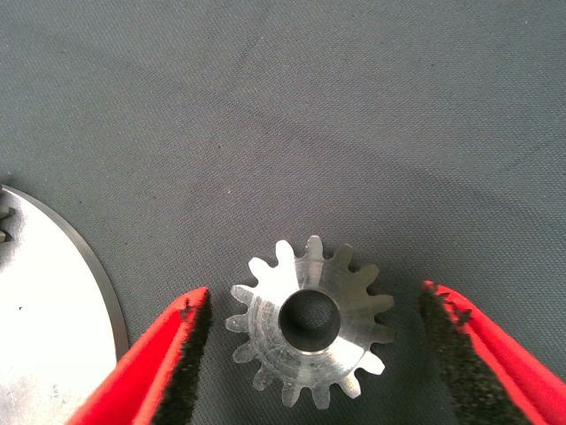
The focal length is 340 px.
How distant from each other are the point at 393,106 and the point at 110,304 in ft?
0.370

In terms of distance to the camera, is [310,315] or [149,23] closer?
[310,315]

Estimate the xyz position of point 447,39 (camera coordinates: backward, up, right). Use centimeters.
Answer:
(-11.4, 5.7, 5.4)

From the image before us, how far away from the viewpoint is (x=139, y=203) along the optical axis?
0.379 feet

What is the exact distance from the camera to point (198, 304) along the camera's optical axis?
8.0cm

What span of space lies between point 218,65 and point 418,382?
0.123 meters

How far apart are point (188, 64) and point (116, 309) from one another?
87 millimetres

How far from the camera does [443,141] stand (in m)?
0.111

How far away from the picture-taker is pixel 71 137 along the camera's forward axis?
119mm

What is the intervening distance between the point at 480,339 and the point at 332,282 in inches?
1.35

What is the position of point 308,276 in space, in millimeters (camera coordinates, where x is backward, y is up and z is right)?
(-87, -18, 5)

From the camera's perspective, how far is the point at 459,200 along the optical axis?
109 mm

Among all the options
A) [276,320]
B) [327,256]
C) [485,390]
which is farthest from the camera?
[327,256]

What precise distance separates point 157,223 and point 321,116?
66 mm

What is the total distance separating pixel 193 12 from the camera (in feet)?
0.397

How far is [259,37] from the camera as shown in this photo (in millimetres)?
118

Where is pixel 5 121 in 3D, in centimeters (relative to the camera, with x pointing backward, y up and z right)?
(-12.1, 3.1, -10.2)

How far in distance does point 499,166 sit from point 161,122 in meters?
0.114

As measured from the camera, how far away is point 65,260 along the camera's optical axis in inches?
4.23

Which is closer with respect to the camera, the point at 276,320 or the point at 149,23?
the point at 276,320

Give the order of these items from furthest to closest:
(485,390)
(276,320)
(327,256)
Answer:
(327,256), (276,320), (485,390)

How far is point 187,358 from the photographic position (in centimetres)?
7.1

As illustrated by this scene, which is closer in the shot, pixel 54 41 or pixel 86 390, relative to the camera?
pixel 86 390
